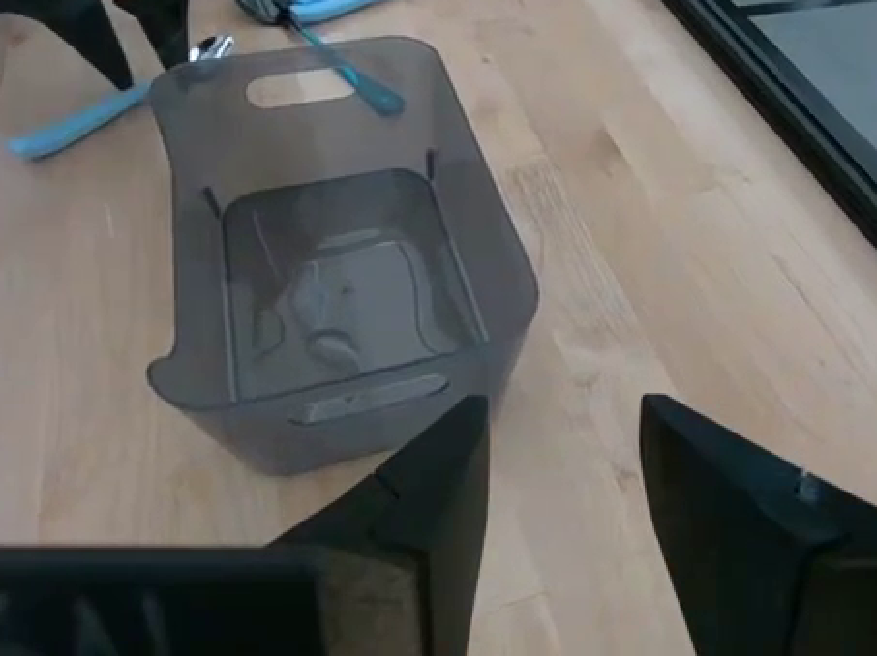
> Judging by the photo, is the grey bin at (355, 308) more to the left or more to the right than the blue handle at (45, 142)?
Right.
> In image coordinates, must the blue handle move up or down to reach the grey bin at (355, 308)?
Down.
